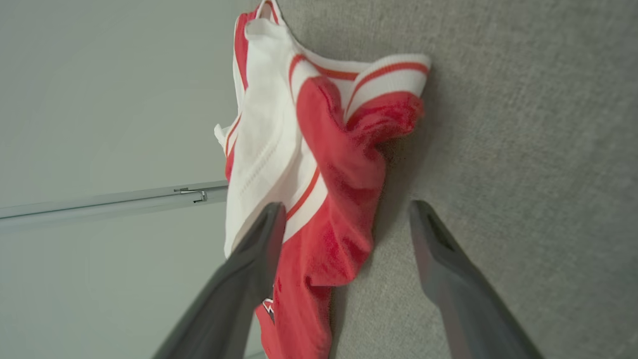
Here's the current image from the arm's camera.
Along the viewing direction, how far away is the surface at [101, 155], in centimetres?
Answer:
63.7cm.
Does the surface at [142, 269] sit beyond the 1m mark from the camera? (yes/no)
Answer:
No.
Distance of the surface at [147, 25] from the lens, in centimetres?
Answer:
56.7cm.
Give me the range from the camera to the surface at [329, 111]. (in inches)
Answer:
4.6in.
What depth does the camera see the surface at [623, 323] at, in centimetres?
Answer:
7.7cm.
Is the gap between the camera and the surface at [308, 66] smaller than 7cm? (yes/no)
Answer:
No.
